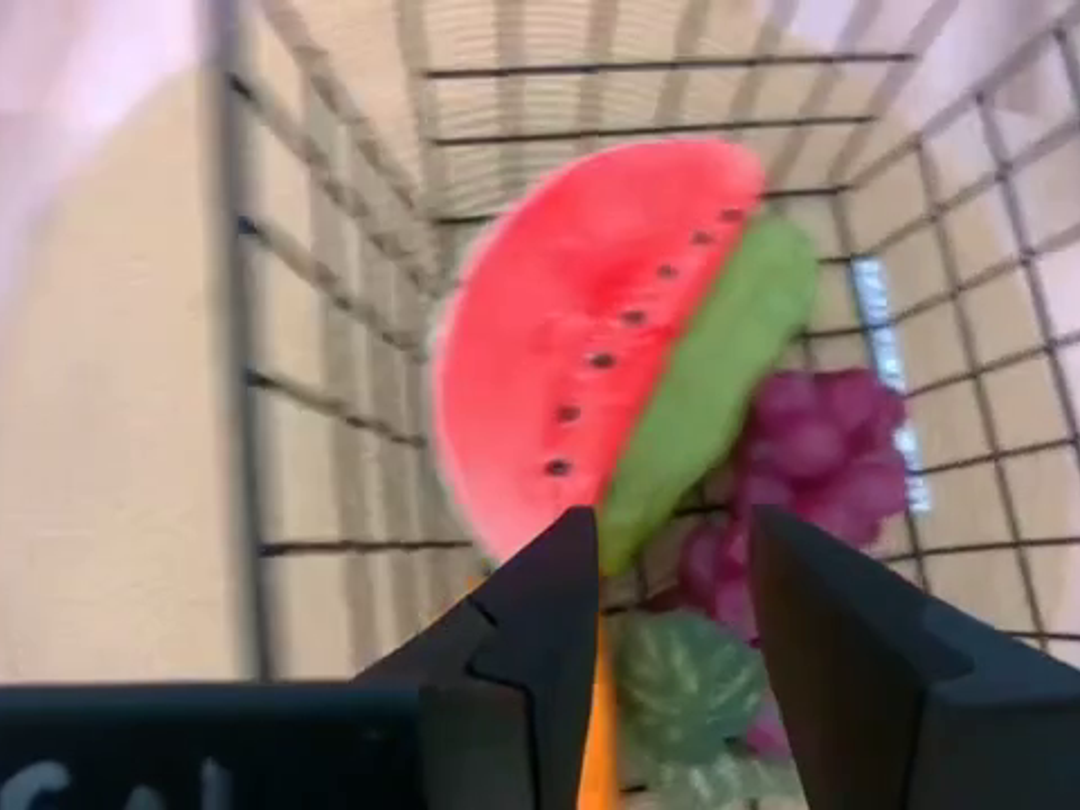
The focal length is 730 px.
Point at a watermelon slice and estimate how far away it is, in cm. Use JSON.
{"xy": [595, 262], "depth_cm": 21.2}
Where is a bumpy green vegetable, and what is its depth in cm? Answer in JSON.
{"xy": [750, 316], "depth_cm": 22.4}
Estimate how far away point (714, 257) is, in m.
0.22
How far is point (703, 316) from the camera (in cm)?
21.8
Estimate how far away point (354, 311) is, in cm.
25.0
